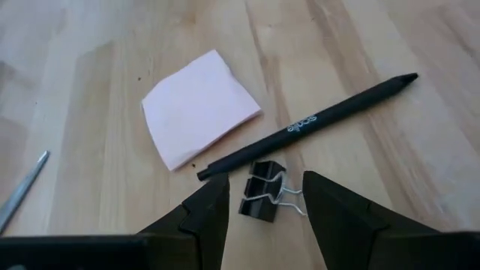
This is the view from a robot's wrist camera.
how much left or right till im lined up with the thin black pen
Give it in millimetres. right by 31
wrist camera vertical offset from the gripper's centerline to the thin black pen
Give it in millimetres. up by 14
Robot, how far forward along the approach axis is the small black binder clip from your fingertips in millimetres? 18
